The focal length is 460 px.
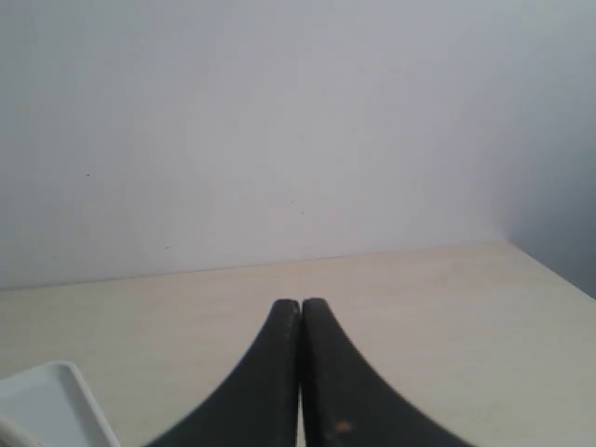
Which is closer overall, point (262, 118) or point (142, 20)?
point (142, 20)

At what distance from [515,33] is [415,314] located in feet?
1.278

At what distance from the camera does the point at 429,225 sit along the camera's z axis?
712mm

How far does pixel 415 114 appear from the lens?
64.0 centimetres

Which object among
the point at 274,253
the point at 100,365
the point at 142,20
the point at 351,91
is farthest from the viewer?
the point at 274,253

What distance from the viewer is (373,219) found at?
698 millimetres

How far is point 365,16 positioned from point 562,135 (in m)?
0.342

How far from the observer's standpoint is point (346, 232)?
702 millimetres

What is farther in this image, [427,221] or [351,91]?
[427,221]

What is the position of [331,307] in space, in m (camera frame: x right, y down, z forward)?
(0.044, 0.130, 0.588)

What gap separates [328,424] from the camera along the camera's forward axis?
0.066m

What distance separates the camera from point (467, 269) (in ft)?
2.206

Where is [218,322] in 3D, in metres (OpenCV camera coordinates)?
(-0.097, 0.144, 0.569)

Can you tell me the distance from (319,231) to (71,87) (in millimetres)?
387

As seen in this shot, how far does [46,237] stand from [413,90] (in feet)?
1.815

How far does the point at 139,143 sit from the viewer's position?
2.035ft

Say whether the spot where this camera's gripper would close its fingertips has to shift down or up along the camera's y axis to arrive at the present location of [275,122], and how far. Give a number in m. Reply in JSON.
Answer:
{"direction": "up", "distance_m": 0.147}

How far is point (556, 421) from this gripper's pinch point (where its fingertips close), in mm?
386

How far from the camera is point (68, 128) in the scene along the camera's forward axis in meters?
0.603

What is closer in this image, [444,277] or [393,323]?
[393,323]

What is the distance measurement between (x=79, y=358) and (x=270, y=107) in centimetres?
37.9

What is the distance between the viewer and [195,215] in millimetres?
667

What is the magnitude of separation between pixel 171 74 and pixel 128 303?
1.019 ft

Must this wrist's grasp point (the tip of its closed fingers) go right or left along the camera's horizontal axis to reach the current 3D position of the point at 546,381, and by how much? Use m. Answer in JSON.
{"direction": "right", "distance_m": 0.238}

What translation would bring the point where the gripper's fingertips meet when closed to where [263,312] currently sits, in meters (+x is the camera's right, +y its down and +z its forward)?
(-0.045, 0.102, 0.467)

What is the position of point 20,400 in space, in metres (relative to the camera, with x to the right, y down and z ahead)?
(-0.271, 0.191, 0.454)

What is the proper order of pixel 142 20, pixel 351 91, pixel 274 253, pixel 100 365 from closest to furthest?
pixel 100 365
pixel 142 20
pixel 351 91
pixel 274 253
